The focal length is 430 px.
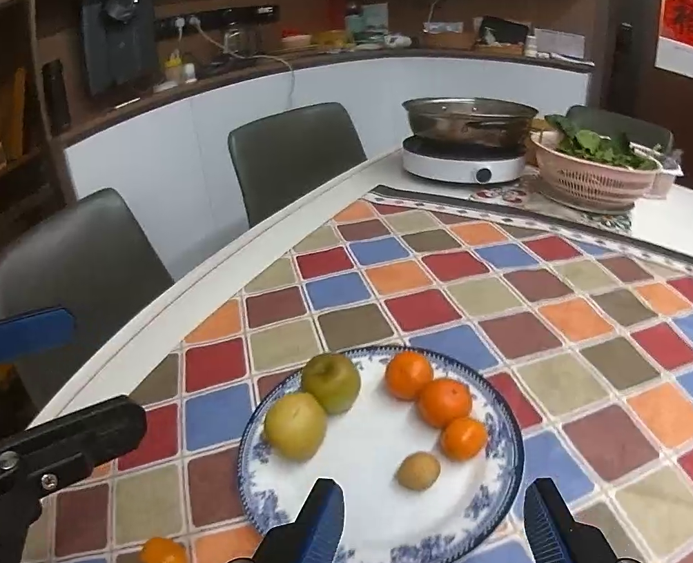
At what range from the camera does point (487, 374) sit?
1.186ft

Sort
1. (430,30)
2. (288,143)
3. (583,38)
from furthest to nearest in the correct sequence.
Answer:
1. (430,30)
2. (583,38)
3. (288,143)

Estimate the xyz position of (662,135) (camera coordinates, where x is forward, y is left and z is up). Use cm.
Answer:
(97.3, -89.4, 50.4)

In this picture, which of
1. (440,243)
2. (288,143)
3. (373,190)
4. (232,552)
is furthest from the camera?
(288,143)

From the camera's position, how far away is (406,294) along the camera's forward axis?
48.6 cm

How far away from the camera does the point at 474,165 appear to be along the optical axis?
72.2cm

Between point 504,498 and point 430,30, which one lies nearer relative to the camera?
point 504,498

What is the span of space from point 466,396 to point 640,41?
7.429 ft

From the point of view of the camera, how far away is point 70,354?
726 mm

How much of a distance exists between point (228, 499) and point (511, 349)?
0.292 metres

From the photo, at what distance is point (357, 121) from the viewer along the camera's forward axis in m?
1.729

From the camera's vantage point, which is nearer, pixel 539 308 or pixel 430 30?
pixel 539 308

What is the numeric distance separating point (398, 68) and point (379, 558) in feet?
6.773

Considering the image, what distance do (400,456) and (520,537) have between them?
108 millimetres

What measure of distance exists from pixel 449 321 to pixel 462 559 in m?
0.256

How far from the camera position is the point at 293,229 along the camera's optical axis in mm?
677

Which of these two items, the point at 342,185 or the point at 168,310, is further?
the point at 342,185

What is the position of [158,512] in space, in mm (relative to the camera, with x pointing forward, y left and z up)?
(282, 161, -170)

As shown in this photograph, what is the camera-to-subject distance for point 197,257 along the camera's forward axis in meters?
1.214

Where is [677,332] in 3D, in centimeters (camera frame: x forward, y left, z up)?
(37.8, -37.5, -4.1)

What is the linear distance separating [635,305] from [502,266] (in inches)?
6.92

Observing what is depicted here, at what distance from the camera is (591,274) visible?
0.487 meters

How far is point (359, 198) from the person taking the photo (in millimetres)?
762
